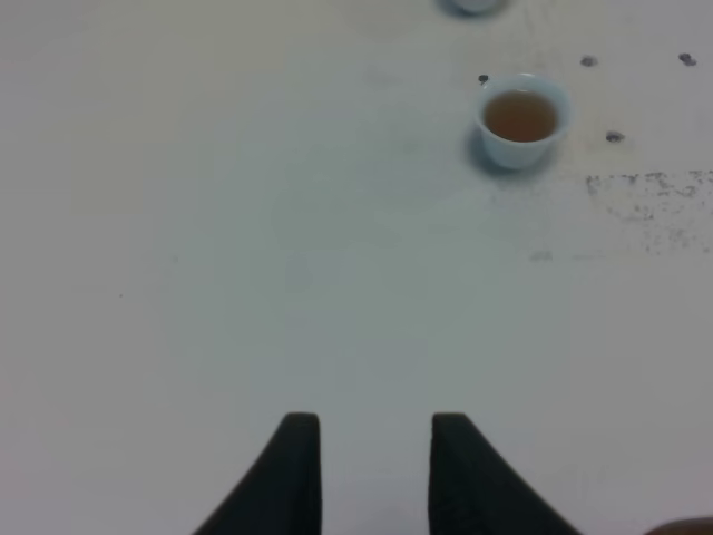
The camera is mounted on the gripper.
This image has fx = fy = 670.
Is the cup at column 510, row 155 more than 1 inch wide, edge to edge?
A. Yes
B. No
A. Yes
